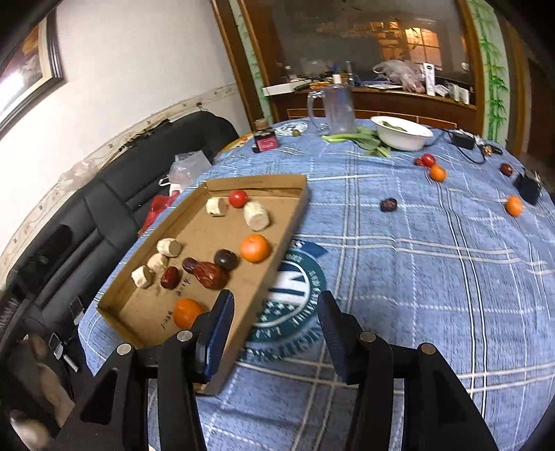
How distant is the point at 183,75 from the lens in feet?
3.57

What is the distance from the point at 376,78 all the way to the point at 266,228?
1131 mm

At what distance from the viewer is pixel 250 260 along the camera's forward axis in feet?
0.80

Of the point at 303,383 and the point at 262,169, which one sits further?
the point at 262,169

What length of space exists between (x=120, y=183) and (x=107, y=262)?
411 mm

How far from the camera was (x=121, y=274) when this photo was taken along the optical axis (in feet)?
0.81

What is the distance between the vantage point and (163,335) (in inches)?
7.81

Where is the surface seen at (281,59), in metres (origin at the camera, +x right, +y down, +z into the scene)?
(0.049, -1.214, 1.053)

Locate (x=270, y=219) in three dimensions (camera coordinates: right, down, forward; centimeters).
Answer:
(-0.6, -2.9, 30.9)

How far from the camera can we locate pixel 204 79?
1.22 metres

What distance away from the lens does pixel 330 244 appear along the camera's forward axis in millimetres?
250

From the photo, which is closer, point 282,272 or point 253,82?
point 282,272

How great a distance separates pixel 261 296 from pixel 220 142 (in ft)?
4.23

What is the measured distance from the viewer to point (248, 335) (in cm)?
18.9

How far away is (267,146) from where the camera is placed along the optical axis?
50.3 cm

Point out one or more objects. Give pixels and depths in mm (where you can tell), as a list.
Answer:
- shallow cardboard tray (274, 182): 332 mm
- small tomato (427, 160): 312 mm
- small dark jar (265, 141): 494 mm
- dark date (389, 205): 259 mm
- white bowl (402, 134): 341 mm
- clear jug (338, 109)

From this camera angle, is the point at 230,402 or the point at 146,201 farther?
the point at 146,201

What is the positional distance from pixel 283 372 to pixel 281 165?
37.4 cm
